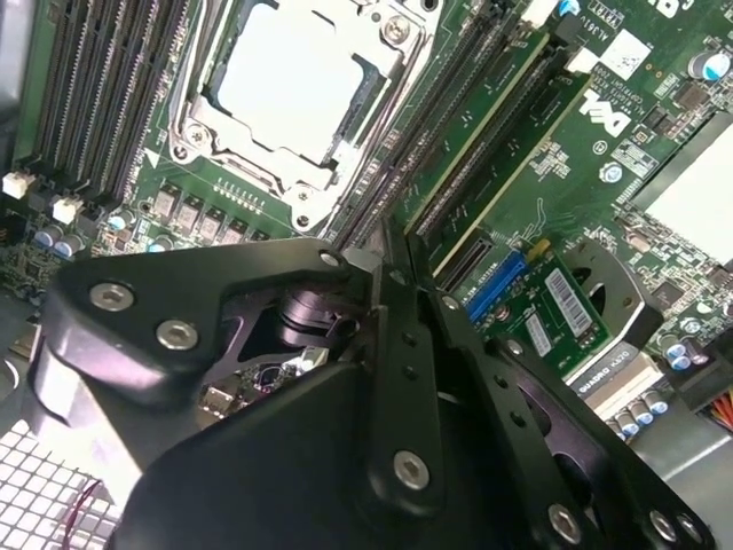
Is distance camera to the surface at (288, 390) smaller than 0.036 m?
=> no
Quick one: depth of the surface at (710, 496) (m)?
=> approx. 0.198 m
How far away from the viewer does the surface at (242, 123) sit (m)?
=> approx. 0.169 m
How far is the surface at (54, 256) from where the picture was taken (m)?
=> approx. 0.214 m
The surface at (710, 496) from the surface at (288, 390), distance (m)?
=> approx. 0.220 m
